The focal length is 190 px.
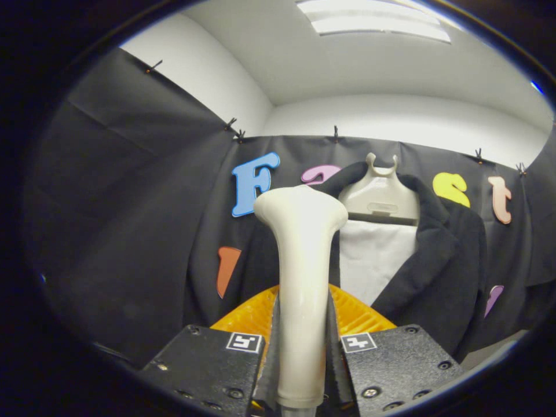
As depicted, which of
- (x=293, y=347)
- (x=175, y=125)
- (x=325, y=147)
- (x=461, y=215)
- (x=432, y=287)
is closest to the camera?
(x=293, y=347)

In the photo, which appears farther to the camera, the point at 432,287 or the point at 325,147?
the point at 325,147

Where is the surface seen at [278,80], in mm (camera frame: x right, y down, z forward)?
(-61, -1455, 1420)

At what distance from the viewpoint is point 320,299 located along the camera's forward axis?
0.337 ft

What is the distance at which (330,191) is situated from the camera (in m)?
0.260

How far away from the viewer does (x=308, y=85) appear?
1.417 metres

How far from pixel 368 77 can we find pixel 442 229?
1751mm

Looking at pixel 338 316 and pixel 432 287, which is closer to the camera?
pixel 338 316

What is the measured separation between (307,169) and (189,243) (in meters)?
0.645

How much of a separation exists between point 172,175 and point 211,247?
37.2 cm

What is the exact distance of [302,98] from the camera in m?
1.621

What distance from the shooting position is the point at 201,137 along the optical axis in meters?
0.786

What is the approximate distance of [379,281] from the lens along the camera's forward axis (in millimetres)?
182

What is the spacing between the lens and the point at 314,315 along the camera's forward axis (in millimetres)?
94

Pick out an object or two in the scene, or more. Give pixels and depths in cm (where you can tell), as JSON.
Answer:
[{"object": "cream hanger", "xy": [380, 194]}, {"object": "white room wall", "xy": [394, 121], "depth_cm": 99.0}, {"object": "pale panel", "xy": [374, 257], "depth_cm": 19.8}, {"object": "garment steamer", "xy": [302, 278], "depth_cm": 11.2}, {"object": "dark jacket", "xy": [441, 267], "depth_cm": 14.4}, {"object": "ceiling light", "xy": [377, 20]}]

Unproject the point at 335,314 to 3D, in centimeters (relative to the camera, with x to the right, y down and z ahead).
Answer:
(3.1, 7.2, 8.9)

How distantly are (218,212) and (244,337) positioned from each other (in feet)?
2.537

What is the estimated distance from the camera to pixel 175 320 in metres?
0.544
